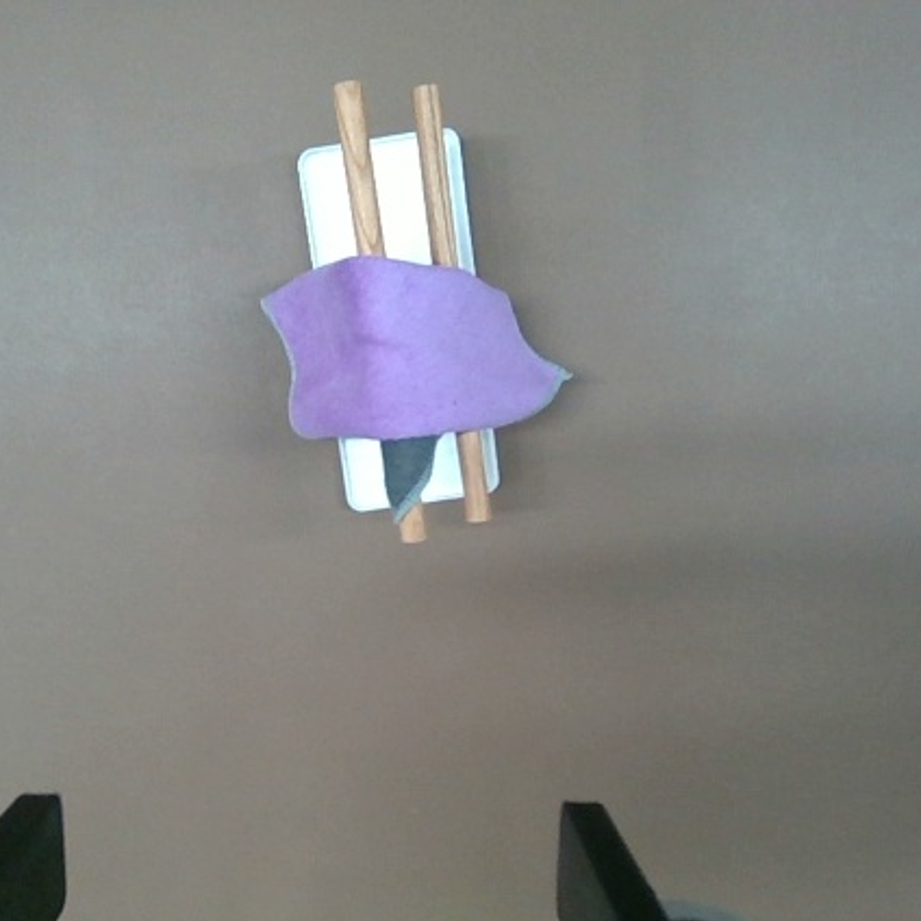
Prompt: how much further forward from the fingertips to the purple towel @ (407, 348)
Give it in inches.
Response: Something like 11.3 inches.

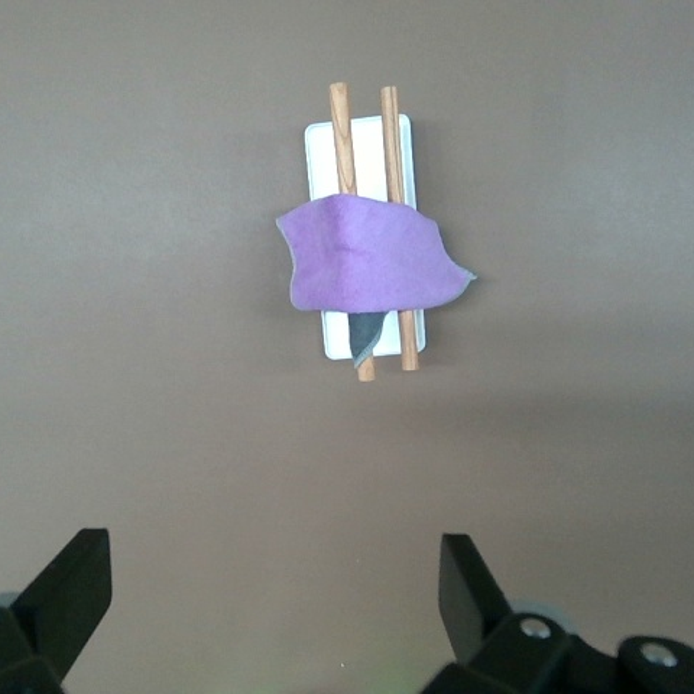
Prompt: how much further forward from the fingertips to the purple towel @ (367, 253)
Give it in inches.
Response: Something like 11.7 inches.

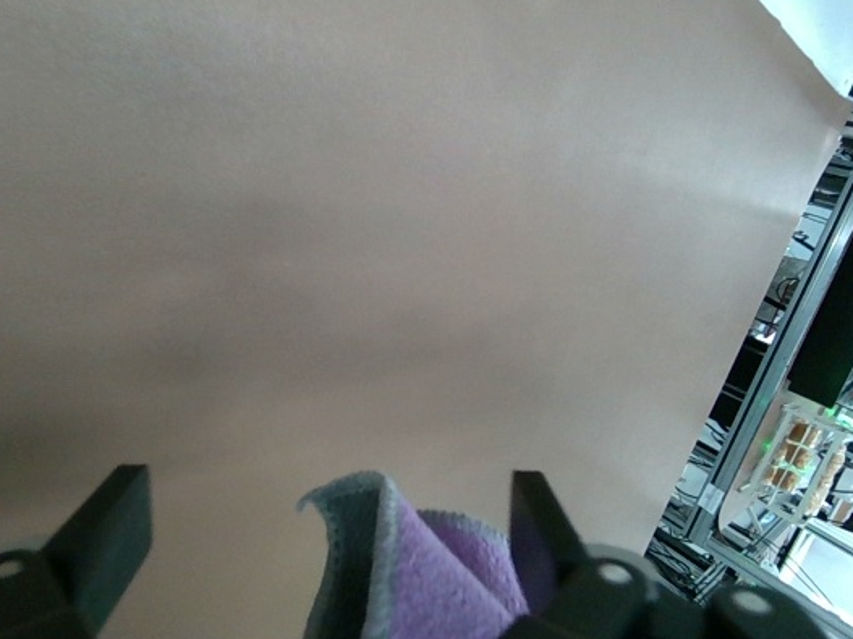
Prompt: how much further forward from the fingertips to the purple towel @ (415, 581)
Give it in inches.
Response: Something like 0.3 inches.

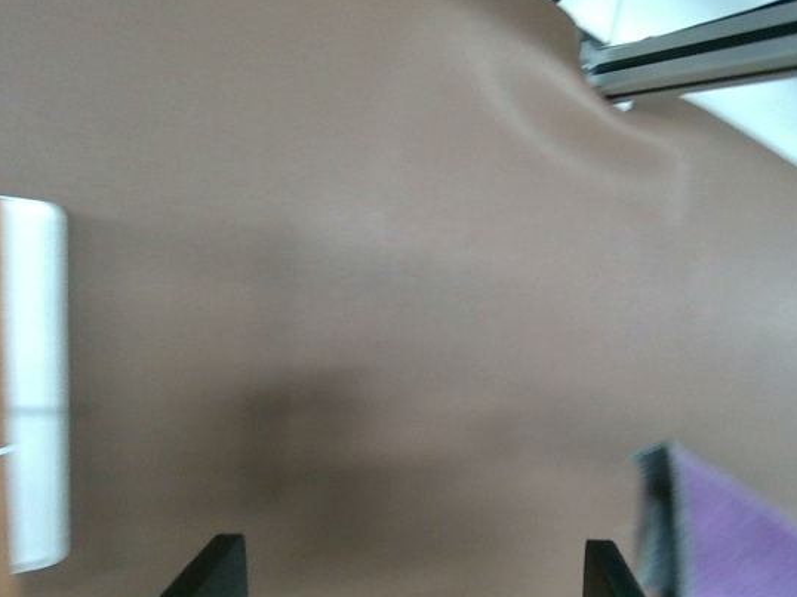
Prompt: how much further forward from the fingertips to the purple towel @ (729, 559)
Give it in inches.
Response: Something like 3.0 inches.

